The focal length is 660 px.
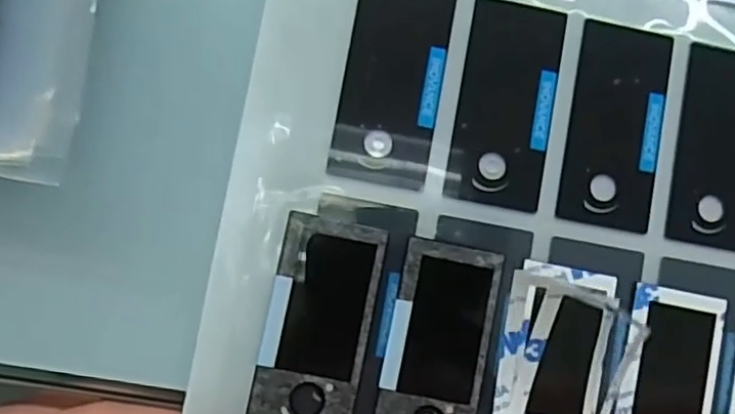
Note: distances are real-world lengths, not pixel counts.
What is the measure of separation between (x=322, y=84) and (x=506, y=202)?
0.200ft

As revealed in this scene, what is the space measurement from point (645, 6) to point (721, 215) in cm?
6.6

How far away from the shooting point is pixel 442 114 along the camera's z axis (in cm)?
18.6

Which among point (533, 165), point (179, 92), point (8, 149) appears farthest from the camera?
point (179, 92)

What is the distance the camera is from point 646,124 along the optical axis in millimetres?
187

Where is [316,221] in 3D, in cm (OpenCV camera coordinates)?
(-1.4, 0.4, 18.0)

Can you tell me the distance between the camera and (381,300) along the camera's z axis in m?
0.178

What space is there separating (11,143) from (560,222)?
14.0cm

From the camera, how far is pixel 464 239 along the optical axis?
0.594ft

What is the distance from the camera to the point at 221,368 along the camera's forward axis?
6.91 inches

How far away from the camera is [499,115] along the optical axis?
0.612 feet

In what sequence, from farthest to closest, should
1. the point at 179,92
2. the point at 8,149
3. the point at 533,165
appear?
the point at 179,92
the point at 533,165
the point at 8,149

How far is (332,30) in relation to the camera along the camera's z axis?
18.7cm

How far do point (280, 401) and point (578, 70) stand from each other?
12.5 centimetres

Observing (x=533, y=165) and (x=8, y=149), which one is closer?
(x=8, y=149)

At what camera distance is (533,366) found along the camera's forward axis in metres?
0.173

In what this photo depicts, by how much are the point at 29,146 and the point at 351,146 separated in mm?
78

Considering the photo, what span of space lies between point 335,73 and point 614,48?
0.269 ft

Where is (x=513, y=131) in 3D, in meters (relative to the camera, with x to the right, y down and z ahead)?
(0.042, -0.022, 0.186)

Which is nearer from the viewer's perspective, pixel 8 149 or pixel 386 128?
pixel 8 149

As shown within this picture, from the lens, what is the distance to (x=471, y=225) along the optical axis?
18.2 cm

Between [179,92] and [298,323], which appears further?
[179,92]

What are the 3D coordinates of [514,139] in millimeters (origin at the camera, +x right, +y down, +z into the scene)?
(42, -19, 186)
